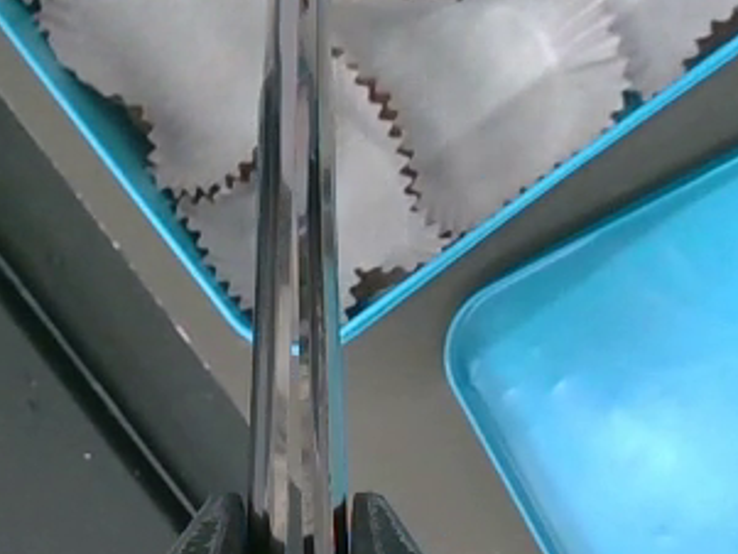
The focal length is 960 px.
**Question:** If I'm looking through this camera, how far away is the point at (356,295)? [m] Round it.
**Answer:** 0.25

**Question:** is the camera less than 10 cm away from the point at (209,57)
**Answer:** no

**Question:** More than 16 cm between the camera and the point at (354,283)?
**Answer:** yes

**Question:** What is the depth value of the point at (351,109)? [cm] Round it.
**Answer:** 25

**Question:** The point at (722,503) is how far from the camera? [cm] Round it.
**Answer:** 28

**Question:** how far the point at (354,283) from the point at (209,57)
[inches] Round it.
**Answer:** 3

